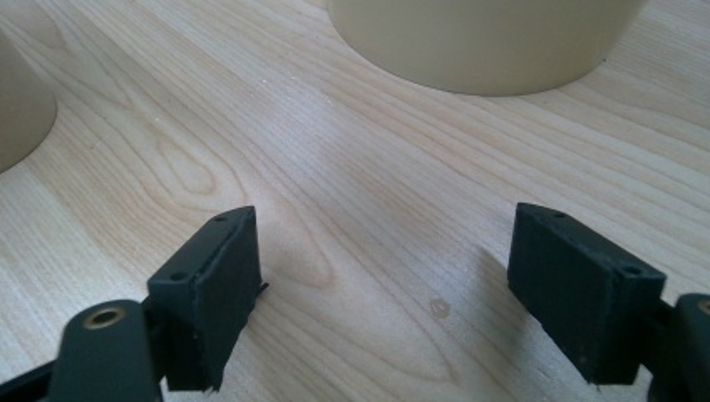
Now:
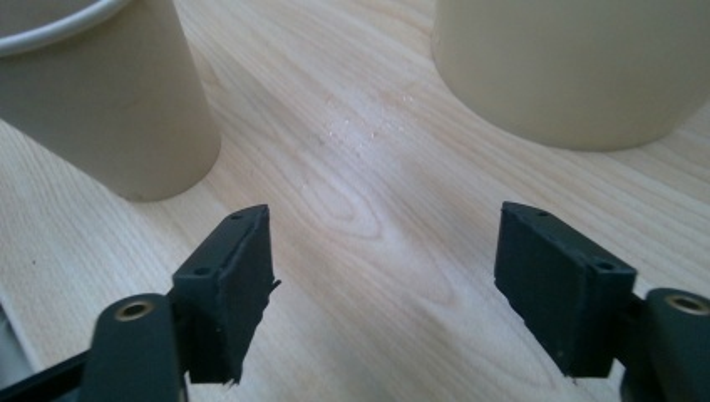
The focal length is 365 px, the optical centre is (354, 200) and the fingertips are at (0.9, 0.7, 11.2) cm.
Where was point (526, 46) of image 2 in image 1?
out of view
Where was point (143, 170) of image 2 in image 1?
out of view
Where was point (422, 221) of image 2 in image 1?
[300, 189]
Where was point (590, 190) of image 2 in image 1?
[502, 138]
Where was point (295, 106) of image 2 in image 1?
[157, 68]
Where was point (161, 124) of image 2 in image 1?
out of view
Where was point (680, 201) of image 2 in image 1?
[603, 144]
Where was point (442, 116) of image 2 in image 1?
[333, 68]
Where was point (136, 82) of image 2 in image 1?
out of view
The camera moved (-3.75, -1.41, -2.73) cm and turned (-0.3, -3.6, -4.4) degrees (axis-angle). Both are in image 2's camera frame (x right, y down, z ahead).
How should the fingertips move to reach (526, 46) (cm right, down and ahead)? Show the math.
Match in image 1: out of view, so can't triangulate
Depth by eye: about 13.5 cm
Right of the camera = (x - centre x) * depth / focal length = (526 - 354) * 13.5 / 365 = 6.4 cm
Down from the camera = (y - centre y) * depth / focal length = (46 - 200) * 13.5 / 365 = -5.7 cm
From the fingertips = (right, down, depth) - fingertips = (6.4, -5.7, 13.5) - (0.9, 0.7, 11.2) = (5.5, -6.4, 2.3) cm
Between the fingers? no
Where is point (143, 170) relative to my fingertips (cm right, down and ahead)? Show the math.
Match in image 1: out of view, so can't triangulate
Depth by eye: about 13.4 cm
Right of the camera = (x - centre x) * depth / focal length = (143 - 354) * 13.4 / 365 = -7.7 cm
Down from the camera = (y - centre y) * depth / focal length = (170 - 200) * 13.4 / 365 = -1.1 cm
From the fingertips = (right, down, depth) - fingertips = (-7.7, -1.1, 13.4) - (0.9, 0.7, 11.2) = (-8.6, -1.8, 2.2) cm
Between the fingers? no
